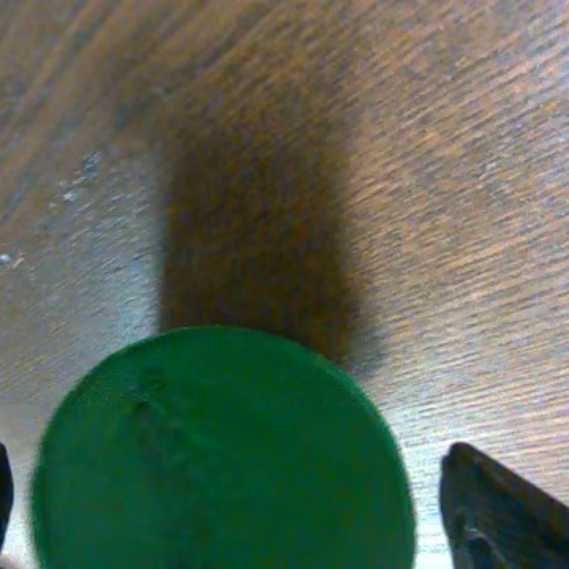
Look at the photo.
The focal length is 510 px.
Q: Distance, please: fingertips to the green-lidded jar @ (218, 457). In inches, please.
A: From the fingertips, the distance to the green-lidded jar @ (218, 457) comes to 0.2 inches.
